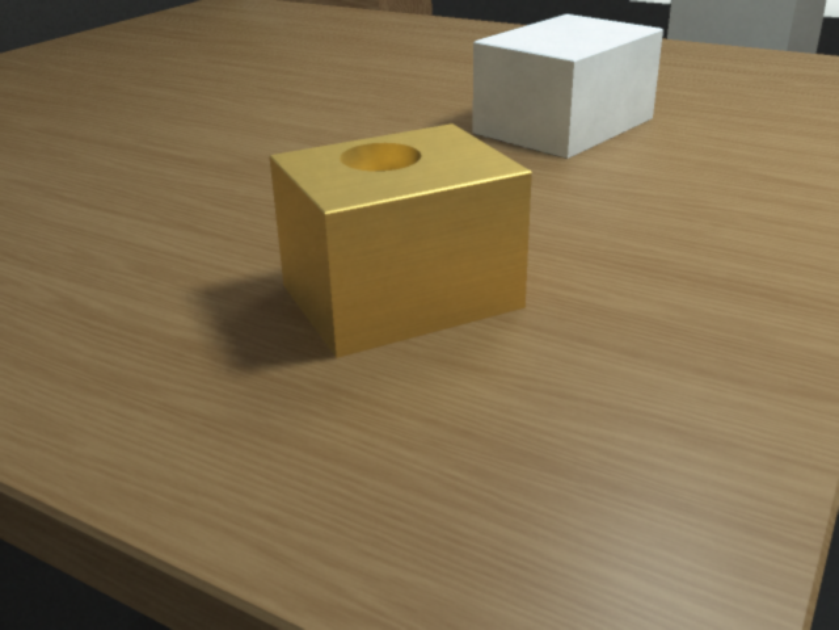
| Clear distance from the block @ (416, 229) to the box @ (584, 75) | 14.1 cm |
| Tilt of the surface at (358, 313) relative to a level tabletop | 90° |
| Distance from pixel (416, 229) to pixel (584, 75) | 23.4 cm |
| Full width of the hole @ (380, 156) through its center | 3.4 cm |
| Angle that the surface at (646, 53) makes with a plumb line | 0° |
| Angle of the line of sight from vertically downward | 60° |
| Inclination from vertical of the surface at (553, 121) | 0° |
